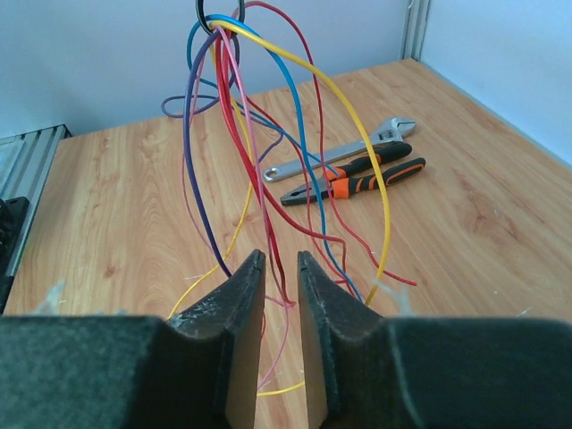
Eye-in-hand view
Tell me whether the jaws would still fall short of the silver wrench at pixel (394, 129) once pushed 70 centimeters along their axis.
No.
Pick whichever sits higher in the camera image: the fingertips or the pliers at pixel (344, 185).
The pliers at pixel (344, 185).
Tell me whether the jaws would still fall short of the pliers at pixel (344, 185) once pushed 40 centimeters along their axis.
No.
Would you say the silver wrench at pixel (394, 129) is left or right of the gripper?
Right.
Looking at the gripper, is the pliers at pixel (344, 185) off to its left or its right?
Right.
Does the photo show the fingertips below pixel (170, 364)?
No.
